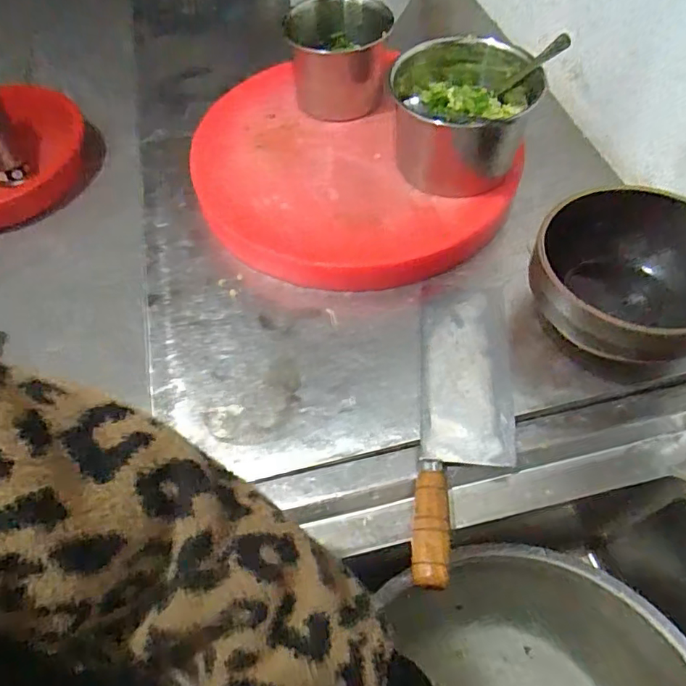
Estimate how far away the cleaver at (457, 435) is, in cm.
49.9
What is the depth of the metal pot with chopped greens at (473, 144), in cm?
60.4
